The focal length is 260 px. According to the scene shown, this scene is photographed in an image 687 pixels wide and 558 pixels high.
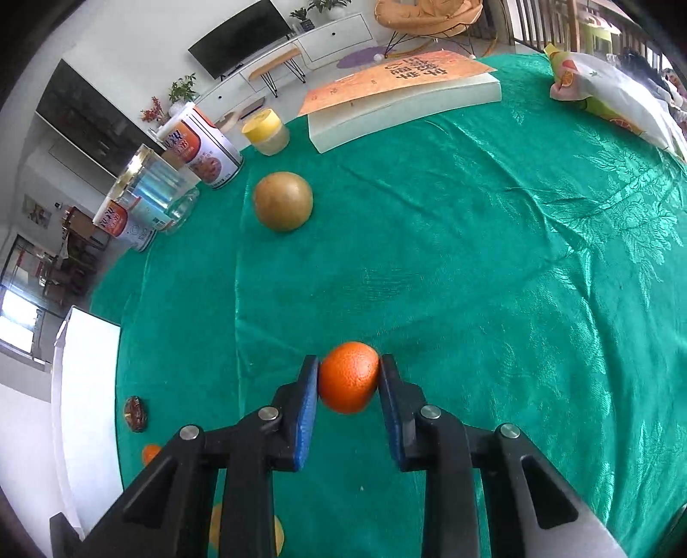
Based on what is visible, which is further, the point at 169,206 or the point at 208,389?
the point at 169,206

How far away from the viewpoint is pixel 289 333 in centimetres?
18.3

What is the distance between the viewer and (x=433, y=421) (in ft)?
0.25

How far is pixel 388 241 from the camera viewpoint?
17.8cm

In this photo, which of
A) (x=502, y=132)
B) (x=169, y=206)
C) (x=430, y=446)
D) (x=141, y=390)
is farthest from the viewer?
(x=169, y=206)

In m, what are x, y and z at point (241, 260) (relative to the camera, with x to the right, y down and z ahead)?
(-0.101, -0.033, 0.235)

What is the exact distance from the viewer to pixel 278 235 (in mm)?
226

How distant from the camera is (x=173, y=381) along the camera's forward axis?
220mm

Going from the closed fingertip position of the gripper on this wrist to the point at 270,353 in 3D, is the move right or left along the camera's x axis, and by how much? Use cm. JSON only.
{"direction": "left", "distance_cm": 5.7}

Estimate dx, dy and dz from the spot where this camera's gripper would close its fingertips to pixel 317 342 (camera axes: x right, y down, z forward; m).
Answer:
(-0.021, -0.006, 0.043)

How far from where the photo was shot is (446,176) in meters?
0.18

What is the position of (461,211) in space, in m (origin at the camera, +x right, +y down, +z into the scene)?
(0.078, -0.058, 0.164)

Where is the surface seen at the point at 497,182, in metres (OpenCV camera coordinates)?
(0.111, -0.084, 0.160)

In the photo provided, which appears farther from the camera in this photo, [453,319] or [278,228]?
[278,228]

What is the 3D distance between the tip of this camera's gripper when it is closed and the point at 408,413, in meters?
0.05

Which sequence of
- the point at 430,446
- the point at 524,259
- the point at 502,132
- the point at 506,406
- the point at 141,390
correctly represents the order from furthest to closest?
1. the point at 141,390
2. the point at 502,132
3. the point at 524,259
4. the point at 506,406
5. the point at 430,446

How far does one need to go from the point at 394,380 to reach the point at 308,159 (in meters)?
0.24

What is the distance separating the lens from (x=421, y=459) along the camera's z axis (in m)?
0.07

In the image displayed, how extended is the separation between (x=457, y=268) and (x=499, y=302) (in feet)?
0.11

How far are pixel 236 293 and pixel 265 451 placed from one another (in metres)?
0.18

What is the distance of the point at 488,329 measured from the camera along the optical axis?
0.13 metres

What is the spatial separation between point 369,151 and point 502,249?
152 millimetres

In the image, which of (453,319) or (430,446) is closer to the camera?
(430,446)

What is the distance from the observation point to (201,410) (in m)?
0.19

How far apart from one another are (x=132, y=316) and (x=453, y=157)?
0.47 metres

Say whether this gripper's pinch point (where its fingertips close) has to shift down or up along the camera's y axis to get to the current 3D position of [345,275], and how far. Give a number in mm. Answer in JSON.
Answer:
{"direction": "up", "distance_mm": 50}

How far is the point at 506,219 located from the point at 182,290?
1.053ft
